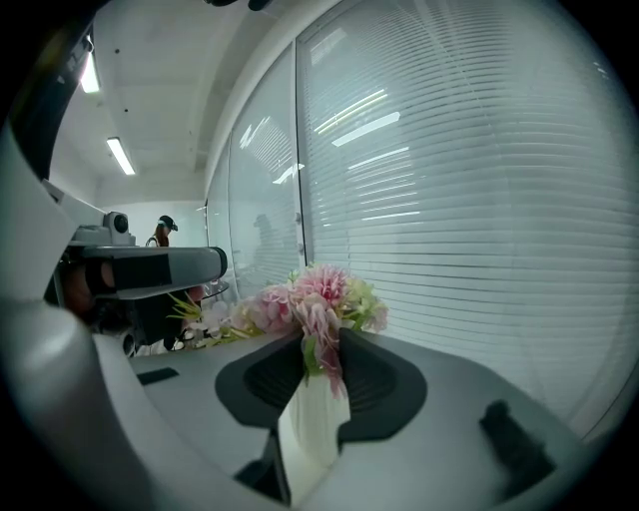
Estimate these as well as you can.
The spot at (335,172) — depth? (in m)
0.417
Can you tell me which is farther away, the spot at (277,200) or the spot at (313,121)?
spot at (277,200)
Compute the depth of the spot at (259,186) in camera coordinates. (in m)
0.763
Which of the spot at (246,287) and the spot at (278,264) is the camera farther from?
spot at (246,287)
